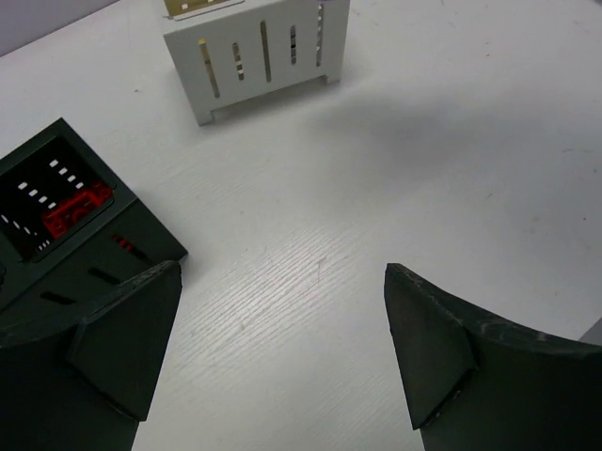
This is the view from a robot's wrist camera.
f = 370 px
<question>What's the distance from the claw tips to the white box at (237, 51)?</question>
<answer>The white box at (237, 51) is 30.7 centimetres away.</answer>
